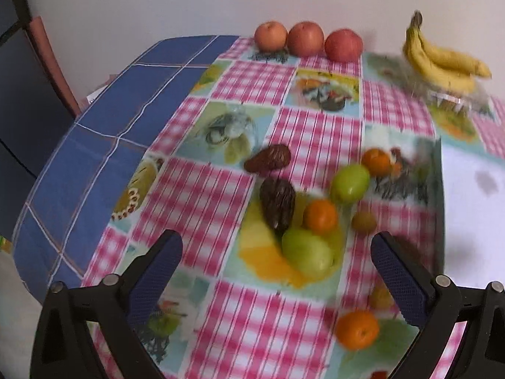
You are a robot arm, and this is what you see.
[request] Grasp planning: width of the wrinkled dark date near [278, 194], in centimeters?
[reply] 3.2 cm.
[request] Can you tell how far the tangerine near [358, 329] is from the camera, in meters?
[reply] 0.140 m.
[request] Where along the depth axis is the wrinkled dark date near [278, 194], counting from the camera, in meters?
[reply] 0.220 m.
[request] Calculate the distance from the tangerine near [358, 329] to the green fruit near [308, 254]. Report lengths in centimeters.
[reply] 8.1 cm.
